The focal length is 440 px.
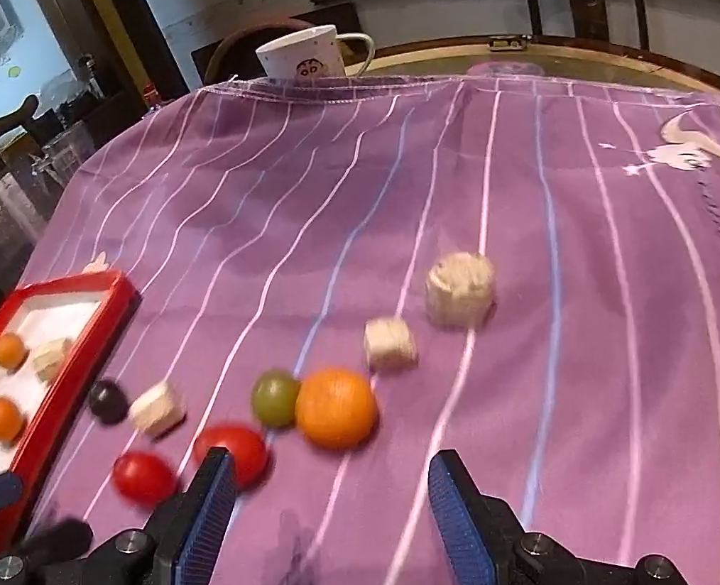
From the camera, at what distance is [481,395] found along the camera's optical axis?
0.599 feet

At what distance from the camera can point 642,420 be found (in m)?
0.15

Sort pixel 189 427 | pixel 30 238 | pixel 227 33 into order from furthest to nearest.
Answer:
pixel 227 33
pixel 30 238
pixel 189 427

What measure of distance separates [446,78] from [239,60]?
1499 millimetres

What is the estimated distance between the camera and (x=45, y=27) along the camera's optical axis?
1141mm

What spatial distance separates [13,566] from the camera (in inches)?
2.00

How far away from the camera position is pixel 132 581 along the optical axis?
57 mm

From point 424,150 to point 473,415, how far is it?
24.0cm

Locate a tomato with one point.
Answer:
(239, 451)

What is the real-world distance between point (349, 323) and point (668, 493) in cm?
17.9

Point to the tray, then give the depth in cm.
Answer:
[67,401], 23.2 cm

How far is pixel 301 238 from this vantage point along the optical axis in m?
0.30

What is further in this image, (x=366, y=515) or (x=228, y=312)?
(x=228, y=312)

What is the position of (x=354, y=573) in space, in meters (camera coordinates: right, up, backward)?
(-0.001, -0.103, -0.138)

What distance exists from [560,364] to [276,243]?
20.7 cm

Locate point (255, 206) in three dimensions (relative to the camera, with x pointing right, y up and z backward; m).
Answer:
(-0.088, 0.074, -0.361)

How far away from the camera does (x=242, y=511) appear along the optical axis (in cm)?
17.0

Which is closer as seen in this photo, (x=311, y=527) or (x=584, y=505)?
(x=584, y=505)

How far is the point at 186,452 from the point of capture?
0.20m
